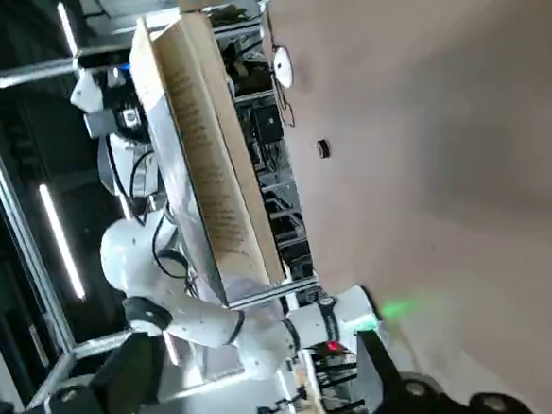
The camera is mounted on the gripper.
Q: need distance the book at x=204, y=166 to the point at x=290, y=353
Round it.
A: About 83cm apart.
Q: How far does the book at x=204, y=166 lie from the point of view of this shot? Round it.
A: Looks like 30cm.
Q: Estimate, in the real 3D scene, the distance from the point at x=321, y=168 to the point at x=471, y=215. Round it.
A: roughly 71cm
Q: Depth to the point at x=298, y=45, please. Round it.
A: About 111cm.
Q: What depth does the camera see the point at x=422, y=270 at? Round it.
A: Approximately 71cm.
Q: Is the camera closer to the point at x=221, y=191 than to the point at x=469, y=384?
A: Yes.
